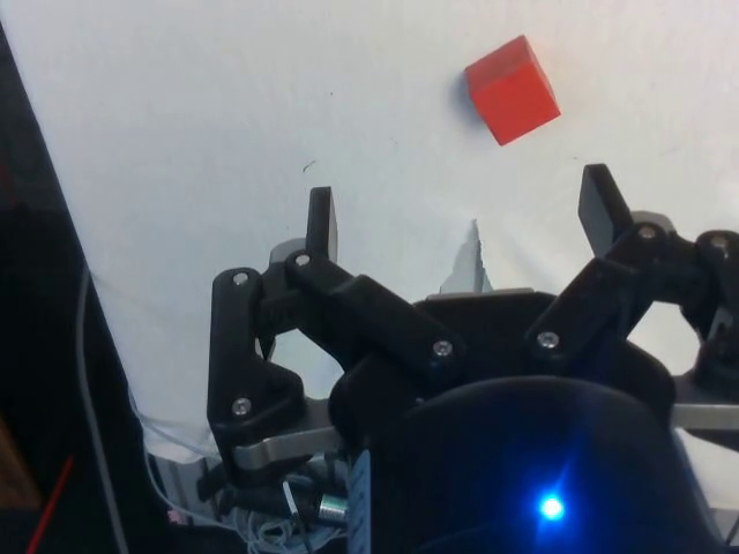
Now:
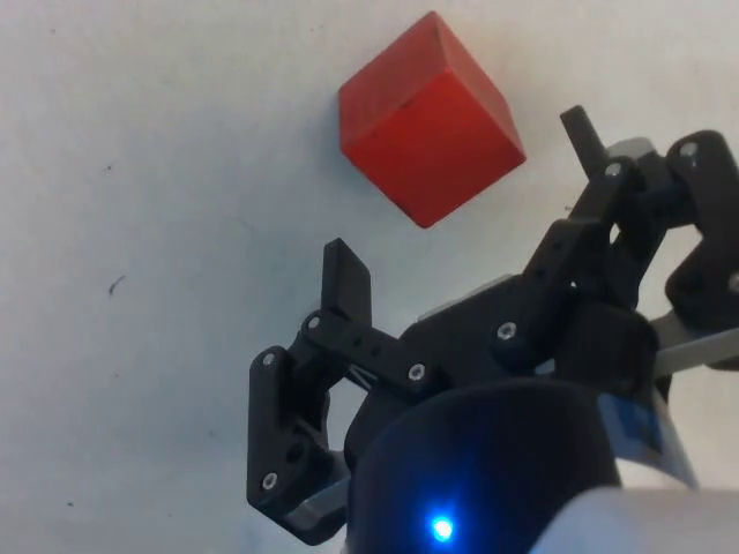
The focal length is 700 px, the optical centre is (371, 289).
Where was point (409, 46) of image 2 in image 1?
[510, 51]
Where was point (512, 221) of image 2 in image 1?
[543, 161]
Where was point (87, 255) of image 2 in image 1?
[299, 144]
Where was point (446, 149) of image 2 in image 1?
[522, 103]
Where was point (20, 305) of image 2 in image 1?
[248, 169]
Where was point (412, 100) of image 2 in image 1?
[511, 75]
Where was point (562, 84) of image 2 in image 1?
[583, 85]
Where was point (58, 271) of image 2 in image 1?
[279, 151]
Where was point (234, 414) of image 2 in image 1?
[347, 268]
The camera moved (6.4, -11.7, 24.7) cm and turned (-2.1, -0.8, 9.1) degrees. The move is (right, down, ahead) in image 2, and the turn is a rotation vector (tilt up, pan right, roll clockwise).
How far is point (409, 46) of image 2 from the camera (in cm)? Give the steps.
Same point in image 1: (510, 51)
Lens distortion: small
With the camera's turn undone = (510, 51) rotated by (2.1, 0.8, -9.1) degrees = (480, 1)
Disparity in x = 480 − 409 = 71 px
Pixels from centre = 480 − 371 = 109 px
Depth = (focal length × move right − pixels from centre × move ahead) ÷ disparity = (700 × 6.4 − 109 × 24.7) ÷ 71 = (4480 − 2692.3) ÷ 71 = 1787.7 ÷ 71 = 25.2 cm
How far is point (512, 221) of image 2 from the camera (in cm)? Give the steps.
Same point in image 1: (543, 161)
Lens distortion: small
With the camera's turn undone = (543, 161) rotated by (2.1, 0.8, -9.1) degrees = (530, 107)
Disparity in y = 107 − 221 = -114 px
Pixels from centre = 107 − 289 = -182 px
Depth = (focal length × move down − pixels from centre × move ahead) ÷ disparity = (700 × (-11.7) − (-182) × 24.7) ÷ (-114) = (-8190 − (-4495.4)) ÷ (-114) = -3694.6 ÷ (-114) = 32.4 cm
